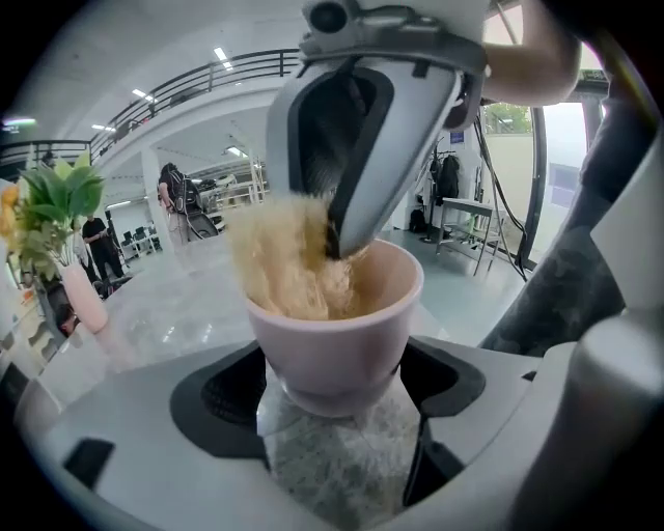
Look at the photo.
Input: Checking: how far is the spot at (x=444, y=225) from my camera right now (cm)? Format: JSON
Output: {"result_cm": 196}
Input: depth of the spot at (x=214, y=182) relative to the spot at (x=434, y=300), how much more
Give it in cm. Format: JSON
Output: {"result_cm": 100}
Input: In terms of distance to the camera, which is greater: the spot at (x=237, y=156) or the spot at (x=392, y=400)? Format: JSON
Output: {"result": "spot at (x=237, y=156)"}
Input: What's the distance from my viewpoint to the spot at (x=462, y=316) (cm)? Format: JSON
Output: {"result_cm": 105}
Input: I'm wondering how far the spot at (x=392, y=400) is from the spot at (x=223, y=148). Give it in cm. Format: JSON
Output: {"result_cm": 476}
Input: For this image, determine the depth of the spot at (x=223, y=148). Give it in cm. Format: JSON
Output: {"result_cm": 279}
